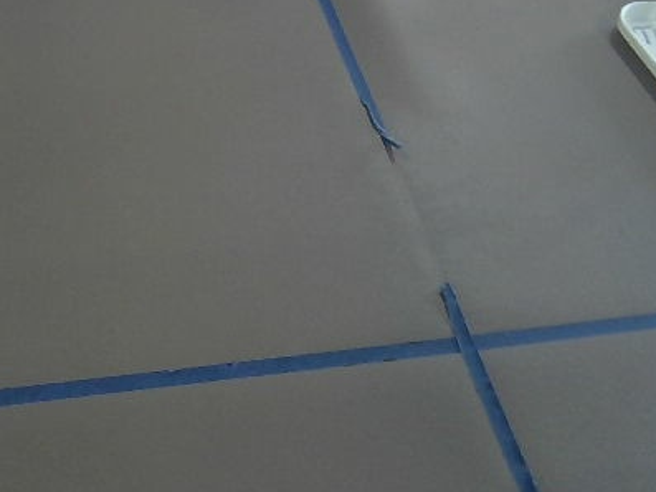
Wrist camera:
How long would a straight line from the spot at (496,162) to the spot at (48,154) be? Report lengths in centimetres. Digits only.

30.4

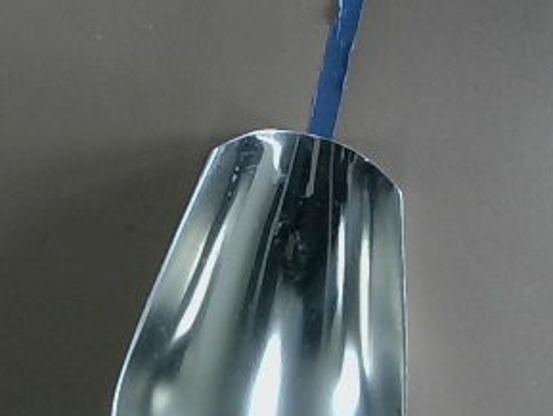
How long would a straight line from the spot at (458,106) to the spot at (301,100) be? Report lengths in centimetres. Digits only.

6.0

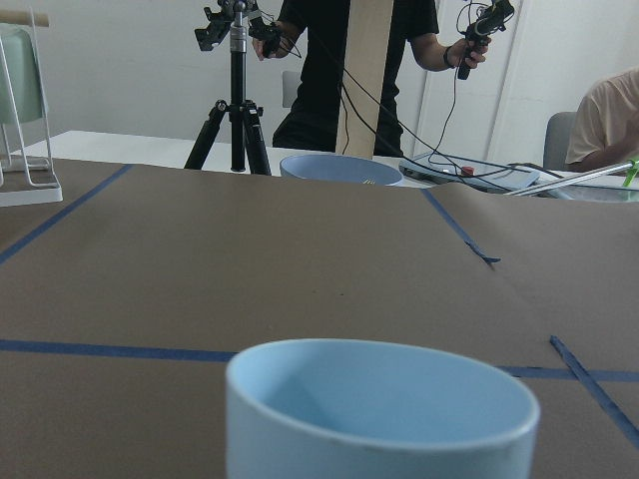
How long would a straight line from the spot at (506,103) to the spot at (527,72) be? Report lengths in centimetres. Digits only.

17.9

